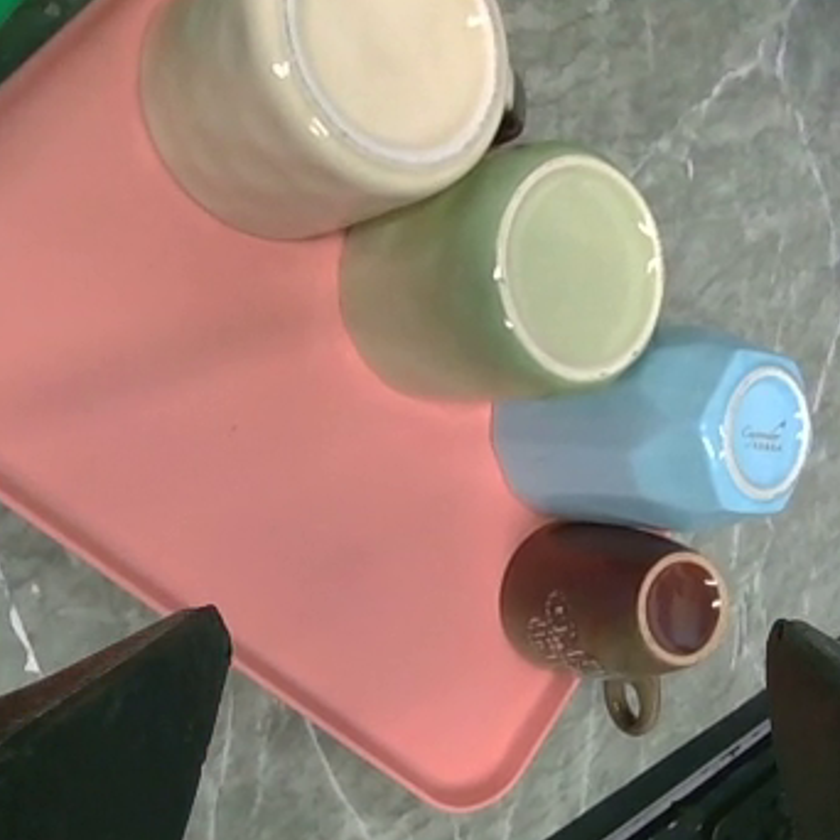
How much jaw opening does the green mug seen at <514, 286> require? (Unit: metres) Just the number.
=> 0.07
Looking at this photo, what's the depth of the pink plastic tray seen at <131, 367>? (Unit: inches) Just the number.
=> 12
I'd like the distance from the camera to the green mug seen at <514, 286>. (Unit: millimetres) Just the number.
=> 293
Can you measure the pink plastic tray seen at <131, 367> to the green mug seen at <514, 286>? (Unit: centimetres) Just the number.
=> 13
